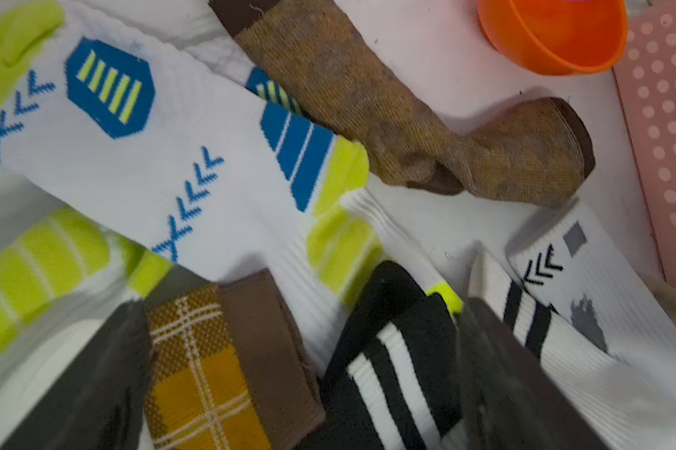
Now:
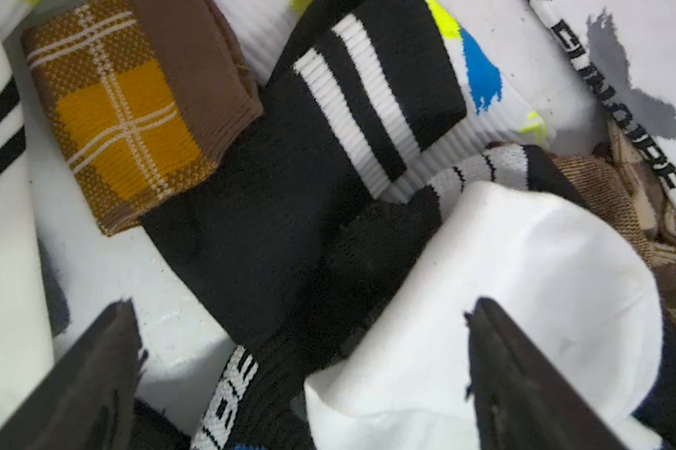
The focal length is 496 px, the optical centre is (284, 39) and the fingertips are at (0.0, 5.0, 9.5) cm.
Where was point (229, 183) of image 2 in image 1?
out of view
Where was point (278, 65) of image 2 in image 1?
[333, 363]
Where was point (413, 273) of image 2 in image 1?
out of view
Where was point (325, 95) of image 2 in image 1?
[371, 395]
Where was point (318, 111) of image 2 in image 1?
[364, 409]
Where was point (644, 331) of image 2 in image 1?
out of view
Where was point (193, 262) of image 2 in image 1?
out of view
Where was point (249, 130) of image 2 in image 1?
[312, 433]
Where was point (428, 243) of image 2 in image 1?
out of view
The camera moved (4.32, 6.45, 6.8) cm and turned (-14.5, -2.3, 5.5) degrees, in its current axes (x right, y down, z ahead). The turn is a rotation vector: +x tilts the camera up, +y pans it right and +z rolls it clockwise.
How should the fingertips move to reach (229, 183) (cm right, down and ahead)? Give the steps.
In image 1: out of view, so can't triangulate
Depth ≈ 17.2 cm
Right of the camera ≈ -1.9 cm
Down from the camera ≈ 4.7 cm
From the fingertips = (right, down, depth) - fingertips = (-1.9, 4.7, 17.2) - (0.0, 5.0, 9.5) = (-1.9, -0.3, 7.7) cm
Is that point where the fingertips would close? no
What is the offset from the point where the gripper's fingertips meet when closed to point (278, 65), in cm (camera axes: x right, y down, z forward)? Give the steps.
In image 1: (333, 363)
Lens distortion: small, but non-square pixels can throw off triangulation
Depth ≈ 17.8 cm
Right of the camera = (x - centre x) * depth / focal length = (278 - 284) * 17.8 / 496 = -0.2 cm
Down from the camera = (y - centre y) * depth / focal length = (65 - 39) * 17.8 / 496 = 0.9 cm
From the fingertips = (right, down, depth) - fingertips = (-0.2, 0.9, 17.8) - (0.0, 5.0, 9.5) = (-0.2, -4.1, 8.3) cm
Is that point where the fingertips would close? no
